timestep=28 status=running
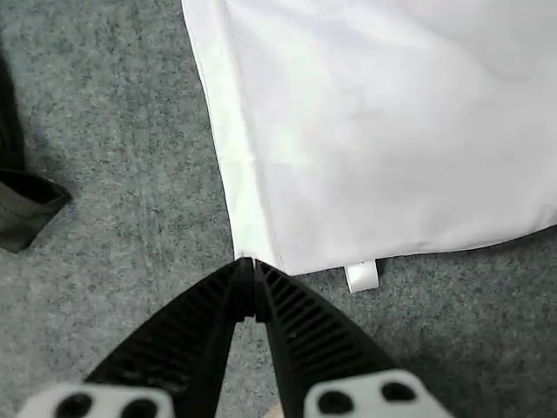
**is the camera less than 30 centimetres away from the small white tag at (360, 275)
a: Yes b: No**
a: Yes

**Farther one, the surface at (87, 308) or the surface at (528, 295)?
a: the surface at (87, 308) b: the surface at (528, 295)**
a: the surface at (87, 308)

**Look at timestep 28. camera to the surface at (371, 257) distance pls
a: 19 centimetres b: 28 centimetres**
a: 19 centimetres

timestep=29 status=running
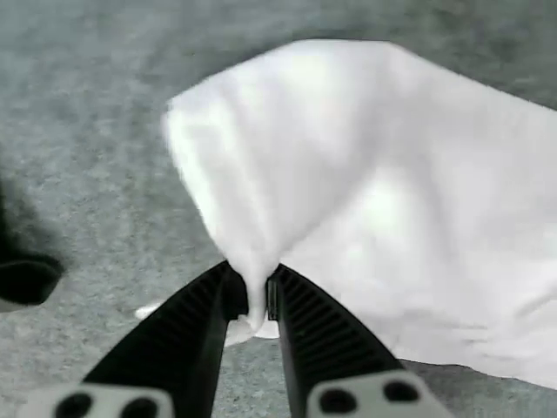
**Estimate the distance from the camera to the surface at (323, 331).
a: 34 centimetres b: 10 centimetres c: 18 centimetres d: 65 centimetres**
b: 10 centimetres

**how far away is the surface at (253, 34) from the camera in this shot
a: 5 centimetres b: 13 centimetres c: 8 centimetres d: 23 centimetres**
b: 13 centimetres

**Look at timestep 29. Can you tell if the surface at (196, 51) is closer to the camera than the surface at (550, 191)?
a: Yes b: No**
a: Yes

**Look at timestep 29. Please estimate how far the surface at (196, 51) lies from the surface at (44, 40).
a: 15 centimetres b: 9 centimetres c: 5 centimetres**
c: 5 centimetres

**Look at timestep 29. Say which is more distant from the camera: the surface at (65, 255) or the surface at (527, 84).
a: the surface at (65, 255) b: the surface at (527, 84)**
a: the surface at (65, 255)

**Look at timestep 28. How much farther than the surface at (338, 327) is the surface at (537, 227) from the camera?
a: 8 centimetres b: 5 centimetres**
a: 8 centimetres

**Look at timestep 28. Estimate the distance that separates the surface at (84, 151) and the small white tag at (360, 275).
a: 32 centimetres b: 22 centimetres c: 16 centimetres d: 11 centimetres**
c: 16 centimetres

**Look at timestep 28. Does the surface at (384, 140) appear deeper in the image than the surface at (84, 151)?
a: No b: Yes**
a: No

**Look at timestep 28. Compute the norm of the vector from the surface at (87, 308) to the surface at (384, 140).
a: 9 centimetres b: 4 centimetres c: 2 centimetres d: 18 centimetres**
d: 18 centimetres

